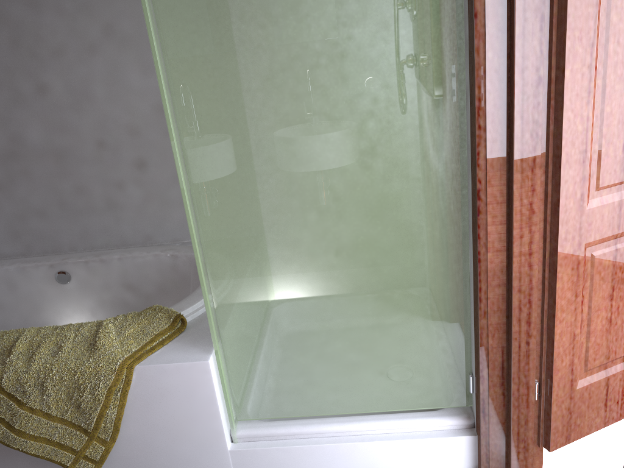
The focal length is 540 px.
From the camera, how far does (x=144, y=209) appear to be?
2.53m

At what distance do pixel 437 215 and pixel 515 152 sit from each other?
0.28 m

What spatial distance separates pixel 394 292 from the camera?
4.99 feet

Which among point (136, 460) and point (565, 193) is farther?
point (136, 460)

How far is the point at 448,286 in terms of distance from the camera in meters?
1.51

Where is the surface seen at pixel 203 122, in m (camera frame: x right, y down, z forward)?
(-0.28, -0.28, 1.38)

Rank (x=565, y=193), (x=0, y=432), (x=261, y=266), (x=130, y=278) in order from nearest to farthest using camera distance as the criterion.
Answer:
(x=565, y=193) → (x=261, y=266) → (x=0, y=432) → (x=130, y=278)

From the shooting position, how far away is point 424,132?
4.47ft

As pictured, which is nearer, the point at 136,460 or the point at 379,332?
the point at 379,332

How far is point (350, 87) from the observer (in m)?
1.33

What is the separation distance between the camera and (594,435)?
5.62 feet

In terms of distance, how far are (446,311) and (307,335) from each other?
1.34 ft

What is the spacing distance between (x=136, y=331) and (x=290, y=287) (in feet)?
1.76

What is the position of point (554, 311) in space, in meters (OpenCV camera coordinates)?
(0.61, 0.19, 1.35)

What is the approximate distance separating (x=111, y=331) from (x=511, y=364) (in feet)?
3.86

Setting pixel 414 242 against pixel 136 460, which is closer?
pixel 414 242

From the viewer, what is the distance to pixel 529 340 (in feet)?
4.61

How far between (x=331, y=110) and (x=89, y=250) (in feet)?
5.70

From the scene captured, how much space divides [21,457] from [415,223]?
1.45 metres

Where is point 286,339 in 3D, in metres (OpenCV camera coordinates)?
(-0.07, 0.31, 1.59)

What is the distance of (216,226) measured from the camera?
1.48m

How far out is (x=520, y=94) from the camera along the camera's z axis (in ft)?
3.91

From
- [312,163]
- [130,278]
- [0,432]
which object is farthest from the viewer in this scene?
[130,278]
